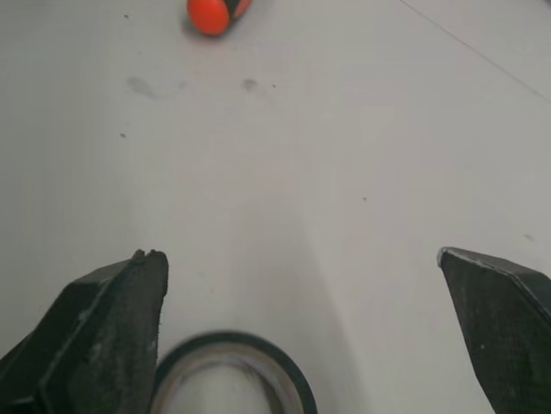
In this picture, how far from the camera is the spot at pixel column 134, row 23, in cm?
Depth: 20.5 cm.

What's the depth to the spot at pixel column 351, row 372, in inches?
Somewhere near 5.1 in.

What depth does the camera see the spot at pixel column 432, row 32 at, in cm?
About 26.1 cm.

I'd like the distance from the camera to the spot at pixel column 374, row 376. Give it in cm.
Estimated at 13.0 cm.

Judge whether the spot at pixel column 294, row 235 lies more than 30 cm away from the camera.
no

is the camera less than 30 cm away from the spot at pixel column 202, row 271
yes

